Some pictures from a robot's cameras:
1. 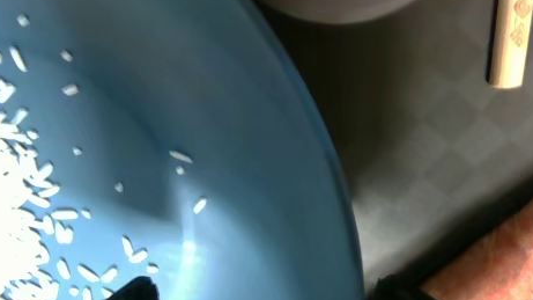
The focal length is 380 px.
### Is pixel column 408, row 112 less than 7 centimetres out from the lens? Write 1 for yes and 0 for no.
0

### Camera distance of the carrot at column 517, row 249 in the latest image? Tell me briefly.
10.6 centimetres from the camera.

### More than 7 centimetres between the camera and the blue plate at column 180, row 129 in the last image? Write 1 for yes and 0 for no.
1

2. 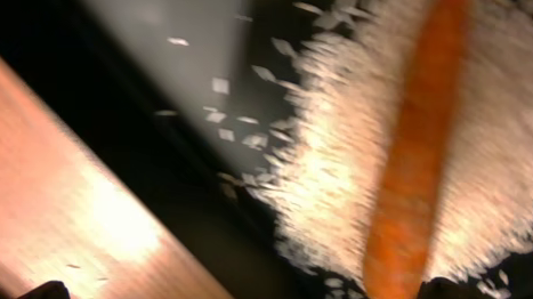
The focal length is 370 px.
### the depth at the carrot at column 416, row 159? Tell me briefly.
Approximately 13.7 centimetres.

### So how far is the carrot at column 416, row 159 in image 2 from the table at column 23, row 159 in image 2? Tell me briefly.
They're about 17.8 centimetres apart.

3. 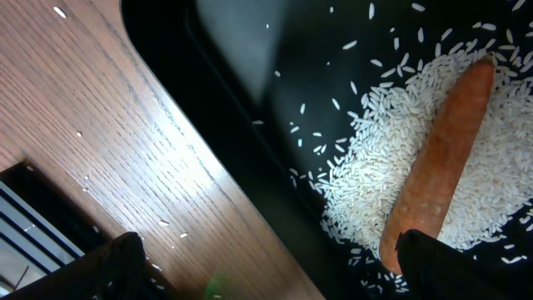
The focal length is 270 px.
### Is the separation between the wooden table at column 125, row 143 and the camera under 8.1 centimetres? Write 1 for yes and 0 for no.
0

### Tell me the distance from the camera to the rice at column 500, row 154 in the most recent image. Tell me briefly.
Somewhere near 15.0 centimetres.

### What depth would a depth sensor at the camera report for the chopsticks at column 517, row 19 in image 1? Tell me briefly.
Looks like 10.0 centimetres.

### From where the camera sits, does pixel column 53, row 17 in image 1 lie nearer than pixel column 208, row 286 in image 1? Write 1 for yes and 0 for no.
1

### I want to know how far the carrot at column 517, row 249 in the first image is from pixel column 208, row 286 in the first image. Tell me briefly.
It's about 9.3 centimetres.

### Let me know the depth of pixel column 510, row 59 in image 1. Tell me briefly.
I'd estimate 10.3 centimetres.

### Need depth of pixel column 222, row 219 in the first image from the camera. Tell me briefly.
Looks like 11.1 centimetres.

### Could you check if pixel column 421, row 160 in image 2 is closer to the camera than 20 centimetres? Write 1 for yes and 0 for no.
1

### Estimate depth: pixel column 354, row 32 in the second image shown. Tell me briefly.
That's 14.2 centimetres.

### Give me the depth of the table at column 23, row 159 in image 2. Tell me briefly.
Somewhere near 17.4 centimetres.

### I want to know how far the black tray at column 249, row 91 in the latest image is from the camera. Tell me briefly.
Close to 15.4 centimetres.

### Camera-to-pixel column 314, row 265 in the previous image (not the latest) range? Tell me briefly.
Roughly 18.3 centimetres.

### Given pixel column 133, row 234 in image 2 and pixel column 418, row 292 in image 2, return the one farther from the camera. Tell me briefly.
pixel column 133, row 234 in image 2

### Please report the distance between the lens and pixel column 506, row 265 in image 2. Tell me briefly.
That's 17.7 centimetres.

